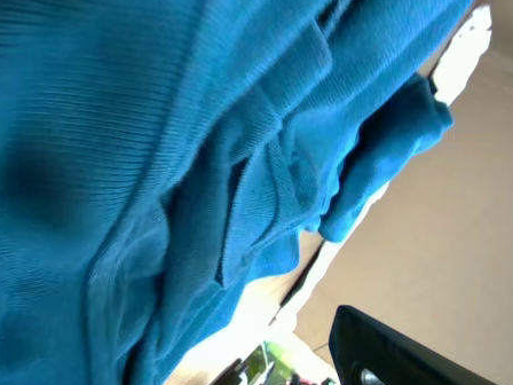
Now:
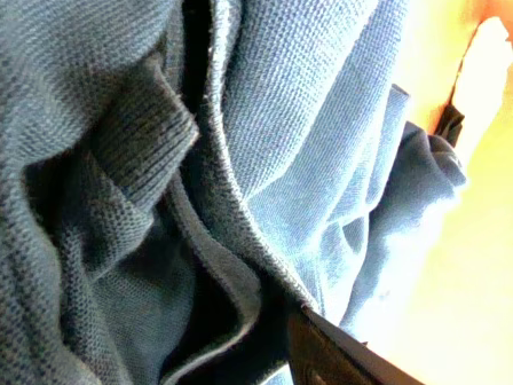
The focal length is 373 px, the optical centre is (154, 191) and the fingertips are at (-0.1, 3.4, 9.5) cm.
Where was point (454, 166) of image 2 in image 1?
[445, 111]
